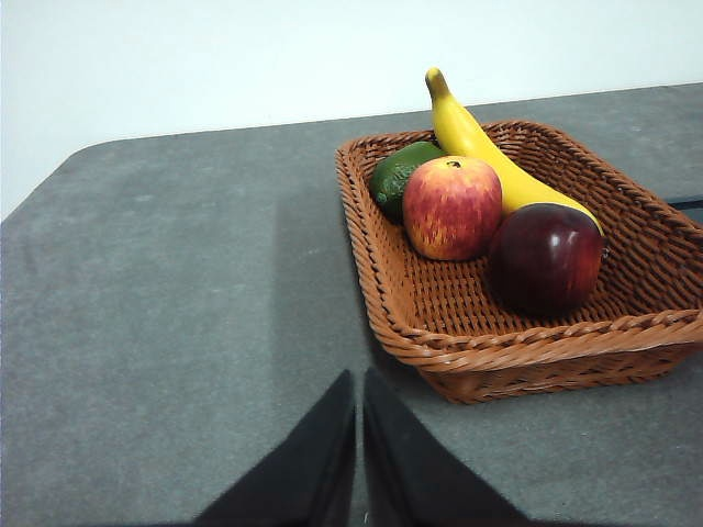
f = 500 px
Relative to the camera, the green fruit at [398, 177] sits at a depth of 388 mm.
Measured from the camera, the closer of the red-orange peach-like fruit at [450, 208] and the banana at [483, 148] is the red-orange peach-like fruit.
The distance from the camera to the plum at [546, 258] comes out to 276 mm.
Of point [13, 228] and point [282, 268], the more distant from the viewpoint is point [13, 228].
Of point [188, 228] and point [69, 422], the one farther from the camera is point [188, 228].
